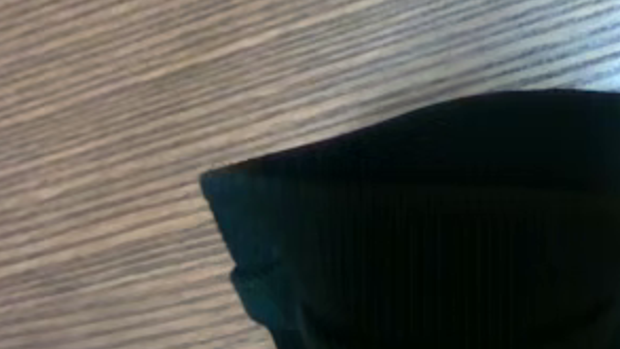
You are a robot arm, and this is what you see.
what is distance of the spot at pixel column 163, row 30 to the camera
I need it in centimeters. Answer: Its depth is about 20.2 cm.
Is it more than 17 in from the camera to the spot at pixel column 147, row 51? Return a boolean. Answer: False
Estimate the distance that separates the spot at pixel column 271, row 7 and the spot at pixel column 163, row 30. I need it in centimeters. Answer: Best guess: 3.2 cm.
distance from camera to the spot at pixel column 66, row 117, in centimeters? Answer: I'd estimate 21.3 cm.
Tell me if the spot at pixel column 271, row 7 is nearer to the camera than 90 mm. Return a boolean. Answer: False
